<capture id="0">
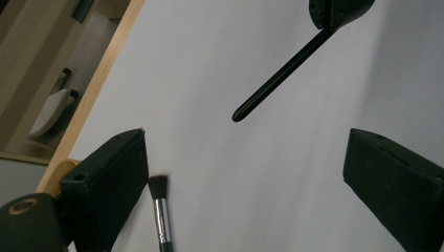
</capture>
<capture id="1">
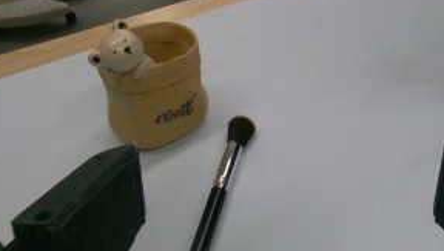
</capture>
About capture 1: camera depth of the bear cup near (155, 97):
25.6 cm.
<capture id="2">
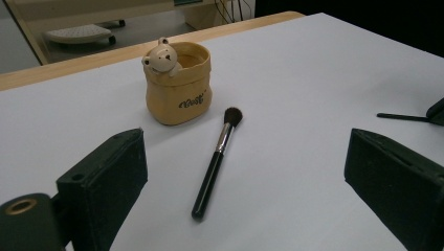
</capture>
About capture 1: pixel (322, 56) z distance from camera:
38.3 cm.
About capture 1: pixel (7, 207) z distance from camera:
25.6 cm.
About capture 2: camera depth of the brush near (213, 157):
24.3 cm.
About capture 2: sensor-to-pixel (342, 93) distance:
35.8 cm.
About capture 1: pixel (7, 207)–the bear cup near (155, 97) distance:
13.4 cm.
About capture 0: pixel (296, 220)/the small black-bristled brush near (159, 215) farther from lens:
The small black-bristled brush near (159, 215).
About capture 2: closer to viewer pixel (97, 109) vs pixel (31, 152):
Pixel (31, 152).
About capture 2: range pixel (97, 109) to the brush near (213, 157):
18.1 cm.
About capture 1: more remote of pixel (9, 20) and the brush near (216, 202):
Pixel (9, 20).
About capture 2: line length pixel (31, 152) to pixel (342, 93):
42.3 cm.
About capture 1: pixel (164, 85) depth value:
25.3 cm.
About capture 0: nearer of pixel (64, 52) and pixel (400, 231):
Pixel (400, 231).
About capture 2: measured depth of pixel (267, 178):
24.0 cm.
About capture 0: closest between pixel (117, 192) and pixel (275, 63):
Pixel (117, 192).
